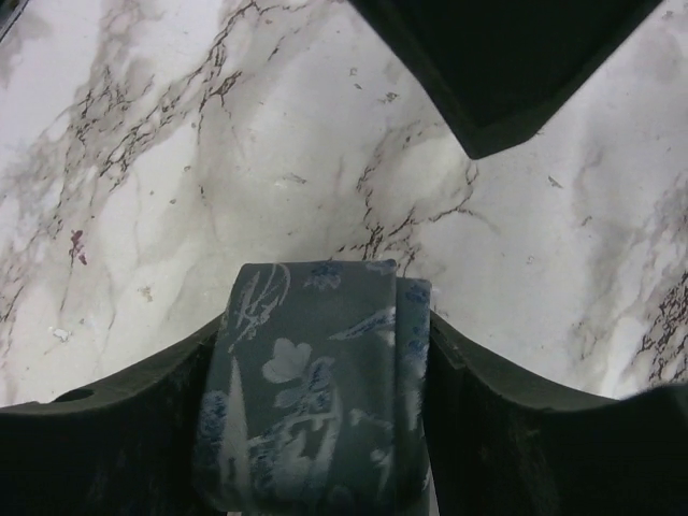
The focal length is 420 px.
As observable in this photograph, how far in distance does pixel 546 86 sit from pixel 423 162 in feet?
0.35

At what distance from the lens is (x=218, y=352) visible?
9.8 cm

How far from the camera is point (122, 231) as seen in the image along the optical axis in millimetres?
162

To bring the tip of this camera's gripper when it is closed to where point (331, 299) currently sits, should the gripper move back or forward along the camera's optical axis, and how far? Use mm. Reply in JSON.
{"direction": "back", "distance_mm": 41}

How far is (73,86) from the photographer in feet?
0.58

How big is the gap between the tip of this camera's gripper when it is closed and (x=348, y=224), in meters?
0.04

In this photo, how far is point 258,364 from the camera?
95 millimetres

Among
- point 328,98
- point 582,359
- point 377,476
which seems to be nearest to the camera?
point 377,476

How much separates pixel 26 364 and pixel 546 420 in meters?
0.17

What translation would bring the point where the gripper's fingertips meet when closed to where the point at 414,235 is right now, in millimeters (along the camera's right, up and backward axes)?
(32, 29, -14)

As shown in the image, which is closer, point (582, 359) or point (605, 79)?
point (582, 359)

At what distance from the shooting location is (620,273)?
160 millimetres

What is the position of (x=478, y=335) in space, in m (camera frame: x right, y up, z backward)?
(0.048, -0.027, -0.154)

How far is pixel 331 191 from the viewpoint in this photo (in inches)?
6.57

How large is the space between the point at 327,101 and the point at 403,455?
5.54 inches

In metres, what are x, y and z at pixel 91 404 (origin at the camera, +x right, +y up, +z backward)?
(-0.040, -0.022, -0.065)

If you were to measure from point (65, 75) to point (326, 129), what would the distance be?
116 millimetres

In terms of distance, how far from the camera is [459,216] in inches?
6.50

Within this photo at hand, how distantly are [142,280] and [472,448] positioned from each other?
0.436ft

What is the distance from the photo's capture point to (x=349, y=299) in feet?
0.35

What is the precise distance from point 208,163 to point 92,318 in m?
0.07

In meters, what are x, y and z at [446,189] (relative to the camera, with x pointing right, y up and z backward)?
(0.039, 0.028, -0.168)

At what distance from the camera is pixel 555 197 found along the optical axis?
168 mm

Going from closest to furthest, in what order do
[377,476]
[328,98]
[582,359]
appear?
[377,476]
[582,359]
[328,98]

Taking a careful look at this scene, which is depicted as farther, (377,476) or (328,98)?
(328,98)

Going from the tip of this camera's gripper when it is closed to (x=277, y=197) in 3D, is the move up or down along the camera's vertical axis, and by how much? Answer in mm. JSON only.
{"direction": "up", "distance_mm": 45}
